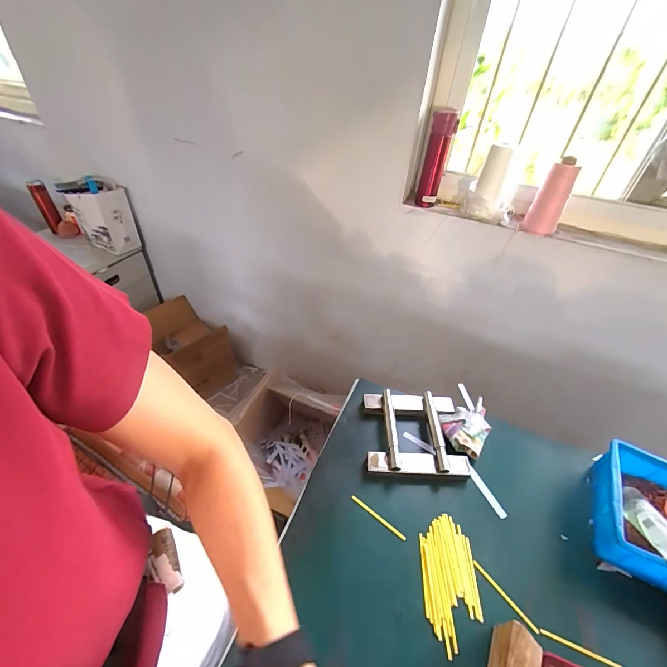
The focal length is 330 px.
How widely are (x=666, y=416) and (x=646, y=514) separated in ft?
1.942

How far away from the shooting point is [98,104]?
112.5 cm

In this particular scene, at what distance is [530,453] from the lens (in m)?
0.675

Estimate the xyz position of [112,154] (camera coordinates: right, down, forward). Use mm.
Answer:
(-809, -656, 1208)

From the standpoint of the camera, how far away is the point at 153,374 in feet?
0.878

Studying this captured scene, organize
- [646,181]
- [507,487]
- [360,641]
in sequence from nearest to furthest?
[360,641], [507,487], [646,181]

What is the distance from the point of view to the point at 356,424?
28.29 inches

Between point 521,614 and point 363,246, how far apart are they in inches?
35.67

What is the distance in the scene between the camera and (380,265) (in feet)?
3.553

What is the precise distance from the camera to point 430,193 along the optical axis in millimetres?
942

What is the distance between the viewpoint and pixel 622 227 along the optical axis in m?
0.834

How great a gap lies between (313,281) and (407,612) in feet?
3.221

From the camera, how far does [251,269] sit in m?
1.314

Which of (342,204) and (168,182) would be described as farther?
(168,182)

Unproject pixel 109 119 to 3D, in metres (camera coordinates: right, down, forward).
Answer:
(-0.780, -0.743, 1.146)

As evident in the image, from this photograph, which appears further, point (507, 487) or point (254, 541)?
point (507, 487)

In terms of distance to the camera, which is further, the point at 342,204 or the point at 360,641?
the point at 342,204

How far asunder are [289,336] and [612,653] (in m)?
1.211

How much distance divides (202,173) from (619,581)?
1427mm

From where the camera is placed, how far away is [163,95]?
1.024 m

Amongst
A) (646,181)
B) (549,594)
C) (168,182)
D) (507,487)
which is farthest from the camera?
(168,182)

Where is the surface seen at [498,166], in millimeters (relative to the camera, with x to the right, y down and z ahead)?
(402, -406, 802)

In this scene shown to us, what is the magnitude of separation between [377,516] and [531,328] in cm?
75.3
